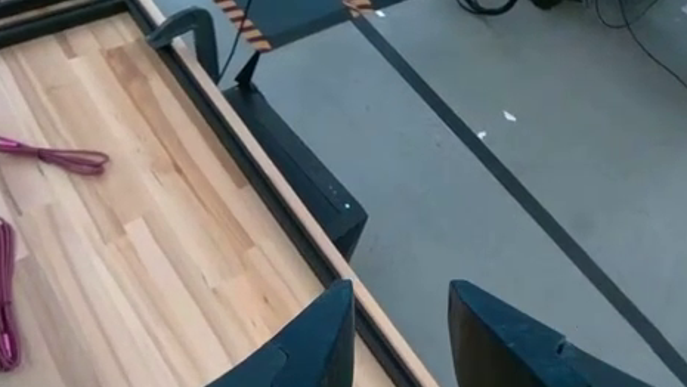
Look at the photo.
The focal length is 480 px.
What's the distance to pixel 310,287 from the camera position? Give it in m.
0.570 meters.
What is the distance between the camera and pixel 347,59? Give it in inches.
About 77.7 inches from the camera.
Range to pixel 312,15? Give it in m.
Somewhere near 2.073 meters.
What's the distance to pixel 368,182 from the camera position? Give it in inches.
About 66.3 inches from the camera.
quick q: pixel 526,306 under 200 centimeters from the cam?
Yes.
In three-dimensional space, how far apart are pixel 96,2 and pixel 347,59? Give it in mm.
Somewhere around 1325 millimeters.
